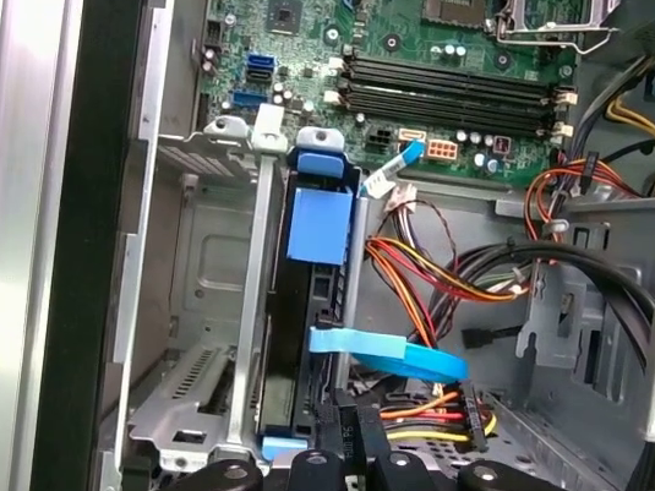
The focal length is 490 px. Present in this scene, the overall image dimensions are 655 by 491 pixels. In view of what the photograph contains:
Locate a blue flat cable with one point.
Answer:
(392, 358)

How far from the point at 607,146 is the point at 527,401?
187 millimetres

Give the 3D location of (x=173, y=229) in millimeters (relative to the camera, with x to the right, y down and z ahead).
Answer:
(-99, -10, 309)

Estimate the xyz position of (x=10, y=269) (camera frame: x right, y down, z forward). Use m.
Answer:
(-0.216, 0.017, 0.322)

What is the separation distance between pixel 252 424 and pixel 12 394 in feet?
0.782

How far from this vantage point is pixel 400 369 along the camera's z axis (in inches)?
7.31

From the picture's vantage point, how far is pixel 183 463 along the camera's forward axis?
0.576 feet

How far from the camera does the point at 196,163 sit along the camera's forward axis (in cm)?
25.5

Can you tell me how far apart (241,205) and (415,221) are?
0.390 ft

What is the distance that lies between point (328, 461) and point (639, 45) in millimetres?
328

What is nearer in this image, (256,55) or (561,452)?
(561,452)

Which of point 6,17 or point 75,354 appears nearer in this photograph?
point 75,354

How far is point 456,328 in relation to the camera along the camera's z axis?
343 mm

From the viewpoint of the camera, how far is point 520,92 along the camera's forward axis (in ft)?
1.040

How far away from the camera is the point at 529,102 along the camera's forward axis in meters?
0.317

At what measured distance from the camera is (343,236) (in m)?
0.177

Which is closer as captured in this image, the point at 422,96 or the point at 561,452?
the point at 561,452

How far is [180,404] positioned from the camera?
0.693ft

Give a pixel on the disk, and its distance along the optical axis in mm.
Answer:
(318, 228), 176 mm
